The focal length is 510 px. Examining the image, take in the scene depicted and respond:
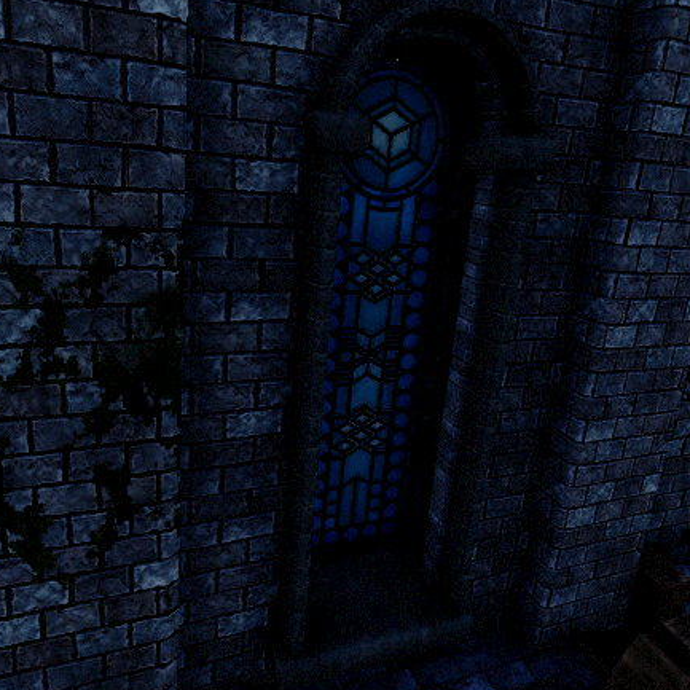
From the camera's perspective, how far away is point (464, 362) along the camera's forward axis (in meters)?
3.62

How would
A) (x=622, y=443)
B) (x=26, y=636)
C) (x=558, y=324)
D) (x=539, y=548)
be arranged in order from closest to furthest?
(x=26, y=636) < (x=558, y=324) < (x=622, y=443) < (x=539, y=548)

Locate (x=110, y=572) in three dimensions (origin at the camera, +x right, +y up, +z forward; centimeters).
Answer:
(-128, -122, 292)

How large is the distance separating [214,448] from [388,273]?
5.52ft

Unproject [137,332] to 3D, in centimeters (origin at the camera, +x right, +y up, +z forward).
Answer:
(-103, 7, 251)

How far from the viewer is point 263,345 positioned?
307 cm

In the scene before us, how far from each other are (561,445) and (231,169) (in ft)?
10.5

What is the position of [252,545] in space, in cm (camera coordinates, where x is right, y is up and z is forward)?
(-62, -131, 355)

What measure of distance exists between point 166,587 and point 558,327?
3129 millimetres

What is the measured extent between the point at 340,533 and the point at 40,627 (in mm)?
2176

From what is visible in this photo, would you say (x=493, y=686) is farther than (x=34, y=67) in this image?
Yes

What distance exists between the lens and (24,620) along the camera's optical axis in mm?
2836

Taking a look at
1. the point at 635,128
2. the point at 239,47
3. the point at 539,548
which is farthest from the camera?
the point at 539,548

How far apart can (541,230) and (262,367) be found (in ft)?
6.96

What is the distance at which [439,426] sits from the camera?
160 inches

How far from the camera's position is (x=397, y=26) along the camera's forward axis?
95.6 inches

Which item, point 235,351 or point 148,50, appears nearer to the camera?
point 148,50

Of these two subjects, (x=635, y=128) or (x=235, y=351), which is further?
(x=635, y=128)

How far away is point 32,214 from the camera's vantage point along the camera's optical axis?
7.09ft

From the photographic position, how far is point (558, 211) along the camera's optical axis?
350 centimetres

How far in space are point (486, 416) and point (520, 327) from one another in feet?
2.33

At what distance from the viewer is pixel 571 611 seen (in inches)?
180

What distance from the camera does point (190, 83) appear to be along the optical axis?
2.43m
